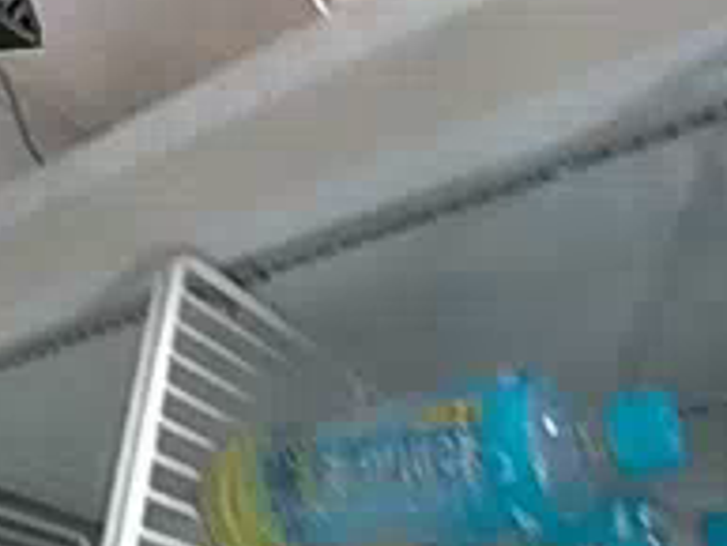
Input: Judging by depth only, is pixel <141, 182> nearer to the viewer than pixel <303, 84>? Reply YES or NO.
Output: NO.
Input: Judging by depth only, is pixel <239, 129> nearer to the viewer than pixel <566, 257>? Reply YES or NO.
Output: YES.
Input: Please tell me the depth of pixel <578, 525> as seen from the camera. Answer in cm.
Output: 41 centimetres.
